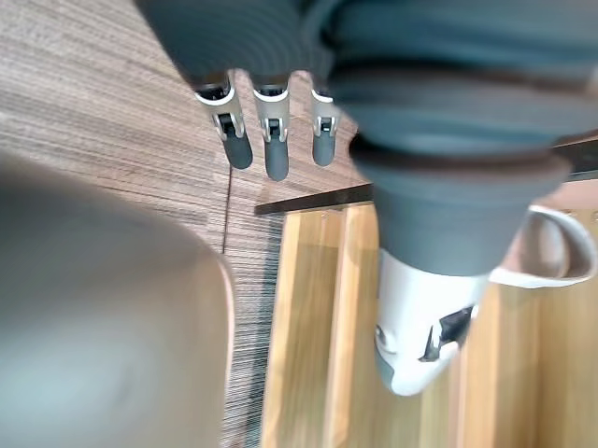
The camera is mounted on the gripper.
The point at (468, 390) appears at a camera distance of 25 centimeters.
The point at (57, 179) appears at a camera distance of 19 centimeters.
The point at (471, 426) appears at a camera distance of 25 centimeters.
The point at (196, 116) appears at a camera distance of 53 centimeters.
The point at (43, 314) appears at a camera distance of 9 centimeters.
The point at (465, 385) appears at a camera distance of 26 centimeters.
